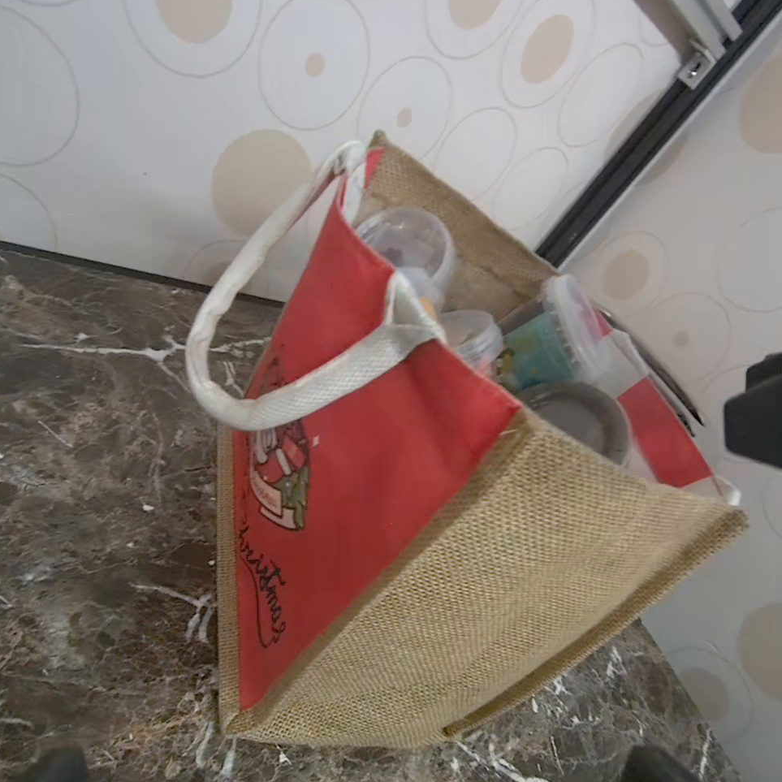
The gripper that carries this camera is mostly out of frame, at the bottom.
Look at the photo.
[request] Figure out whether the white handle at [411, 326] lies left or right of the hand.
[1] left
[2] right
[reply] 2
[request] how much further does the gripper need to advance to be level with the white handle at [411, 326]
[1] 10.2 cm
[2] 14.5 cm
[3] 20.7 cm
[4] 7.1 cm
[reply] 2
[request] How far away from the viewer does the boxy tan jute canvas bag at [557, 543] sit?
[1] 39.1 cm
[2] 22.9 cm
[reply] 2
[request] which way in the cam pic up or down so the jaws face the white handle at [411, 326]
[1] up
[2] down
[reply] 1
[request] Side of the boxy tan jute canvas bag with respect to the end effector: left or right?
[1] right
[2] left
[reply] 1
